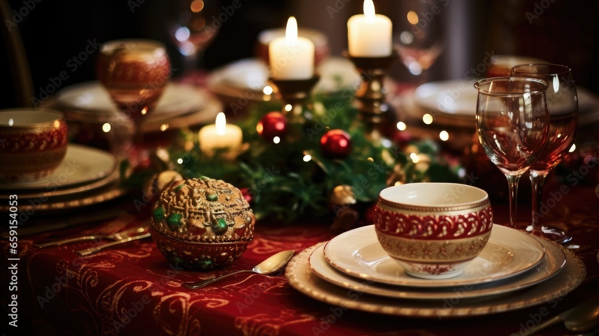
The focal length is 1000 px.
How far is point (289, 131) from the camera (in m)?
1.423
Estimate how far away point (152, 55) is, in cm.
150.6
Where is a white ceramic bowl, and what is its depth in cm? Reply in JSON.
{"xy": [433, 227], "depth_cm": 99.9}
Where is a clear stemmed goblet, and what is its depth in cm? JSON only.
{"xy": [554, 139], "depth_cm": 117.6}
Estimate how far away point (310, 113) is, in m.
1.471
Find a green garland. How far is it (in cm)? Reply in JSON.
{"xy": [318, 173], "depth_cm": 135.8}
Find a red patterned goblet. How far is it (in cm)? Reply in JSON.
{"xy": [134, 81], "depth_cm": 149.6}
